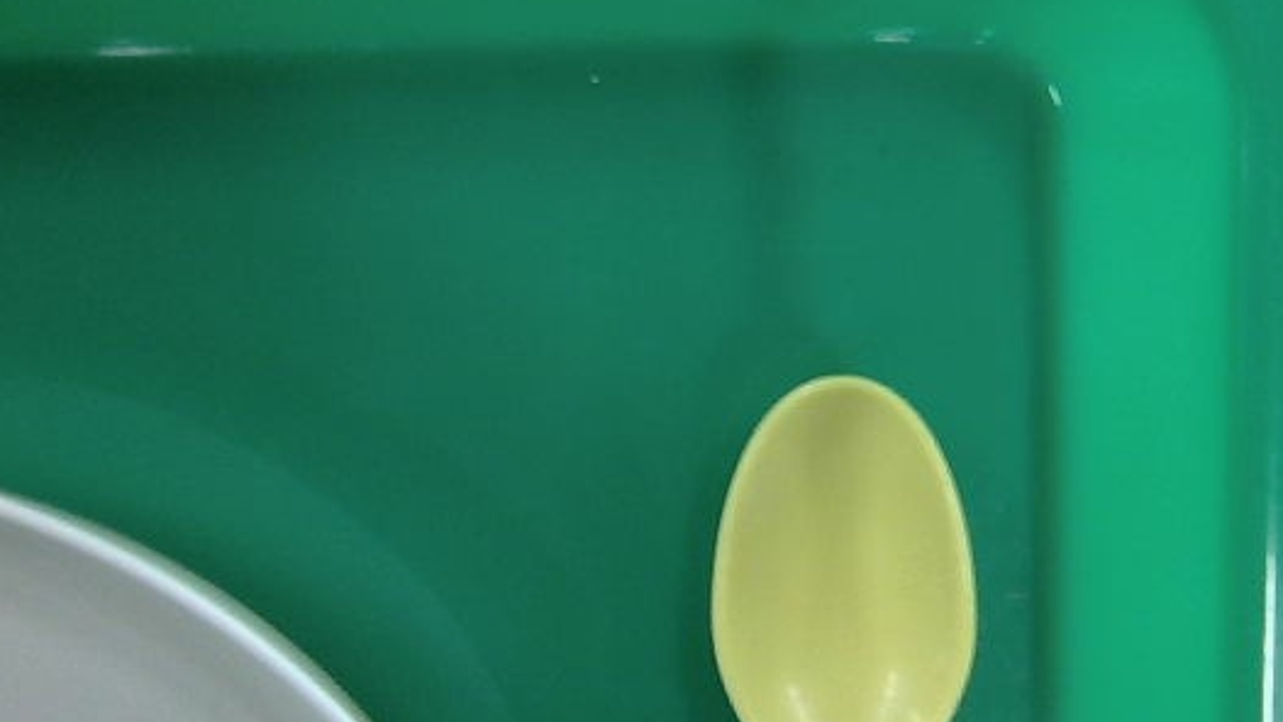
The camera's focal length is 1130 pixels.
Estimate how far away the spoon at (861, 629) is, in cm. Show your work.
True span ≈ 3.3 cm
Opposite edges: (713, 629), (974, 629)
Span in pixels = 974 − 713 = 261 px
Depth = focal length × true span ÷ span in pixels = 1130 × 3.3 ÷ 261 = 14.3 cm
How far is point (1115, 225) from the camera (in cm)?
14.9
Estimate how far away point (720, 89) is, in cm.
14.8
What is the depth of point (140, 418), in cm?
14.5
